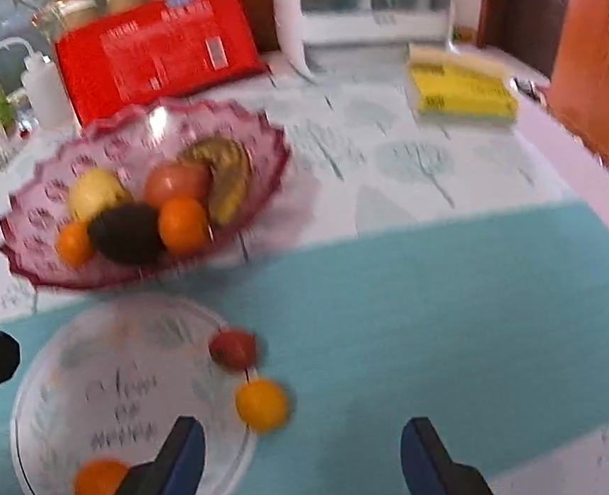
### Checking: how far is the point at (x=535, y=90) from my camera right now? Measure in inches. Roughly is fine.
86 inches.

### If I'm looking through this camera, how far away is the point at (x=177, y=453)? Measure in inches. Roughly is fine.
3 inches.

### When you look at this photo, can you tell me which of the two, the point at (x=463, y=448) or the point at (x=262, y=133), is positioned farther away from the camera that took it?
The point at (x=262, y=133).

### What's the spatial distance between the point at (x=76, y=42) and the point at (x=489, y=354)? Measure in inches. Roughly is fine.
24 inches.

